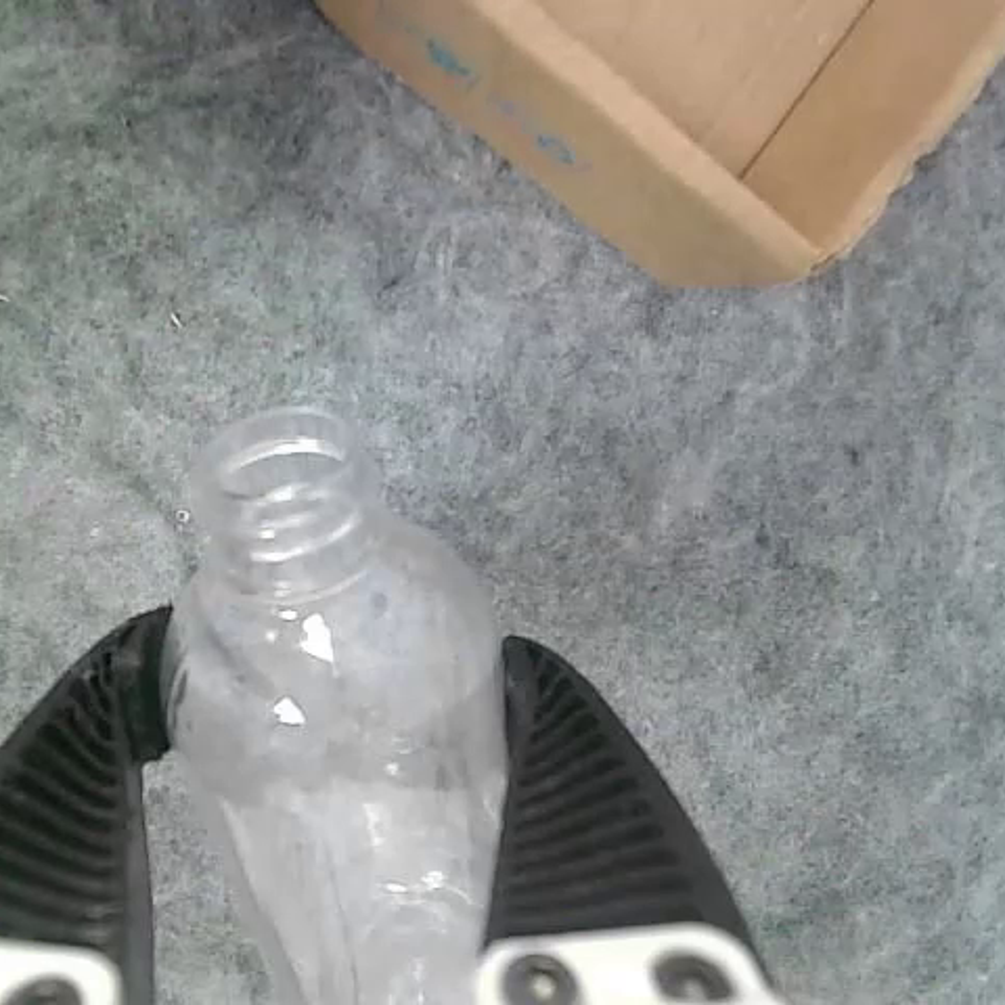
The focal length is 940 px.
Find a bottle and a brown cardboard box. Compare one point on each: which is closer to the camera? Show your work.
Bottle: at (331, 671), depth ≈ 12.0 cm
Brown cardboard box: at (731, 137), depth ≈ 17.9 cm
Compare the depths: 12.0 < 17.9
Closer: bottle
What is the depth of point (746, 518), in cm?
19.7
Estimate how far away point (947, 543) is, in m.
0.201
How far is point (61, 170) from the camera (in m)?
0.175
